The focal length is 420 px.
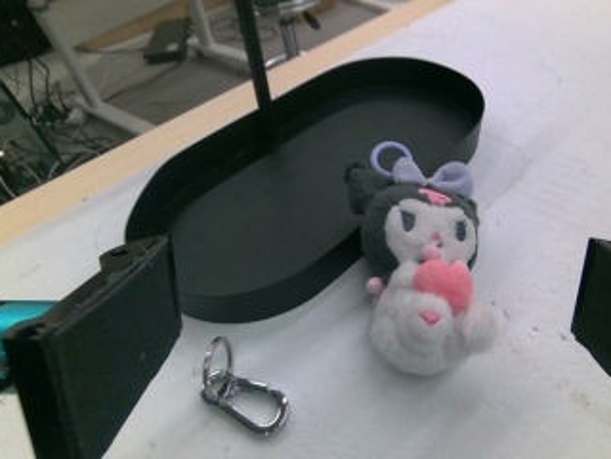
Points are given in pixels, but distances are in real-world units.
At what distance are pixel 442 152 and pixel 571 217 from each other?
0.11m

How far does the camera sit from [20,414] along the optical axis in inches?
9.10

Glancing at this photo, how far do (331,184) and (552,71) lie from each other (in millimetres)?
257

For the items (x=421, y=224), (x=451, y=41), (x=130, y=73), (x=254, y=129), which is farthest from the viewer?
(x=130, y=73)

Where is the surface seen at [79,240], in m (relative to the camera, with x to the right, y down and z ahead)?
(-0.167, 0.008, 0.318)

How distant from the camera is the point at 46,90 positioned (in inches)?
73.54

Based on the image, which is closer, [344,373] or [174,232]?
[344,373]

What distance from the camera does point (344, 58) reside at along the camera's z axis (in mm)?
456

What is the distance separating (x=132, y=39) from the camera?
2.27 m

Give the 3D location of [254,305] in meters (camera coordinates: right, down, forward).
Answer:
(-0.028, 0.042, 0.235)

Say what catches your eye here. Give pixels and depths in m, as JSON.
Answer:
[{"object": "black tray", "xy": [254, 238], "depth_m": 0.291}]

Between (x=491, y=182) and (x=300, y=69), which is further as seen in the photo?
(x=300, y=69)

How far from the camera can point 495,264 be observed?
24.7 centimetres

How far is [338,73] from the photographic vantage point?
1.247ft

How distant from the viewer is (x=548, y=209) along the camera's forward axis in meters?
0.27

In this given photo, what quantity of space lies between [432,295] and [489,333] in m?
0.03

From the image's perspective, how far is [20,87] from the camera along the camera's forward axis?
1957mm

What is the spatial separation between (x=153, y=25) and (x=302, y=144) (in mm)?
2326
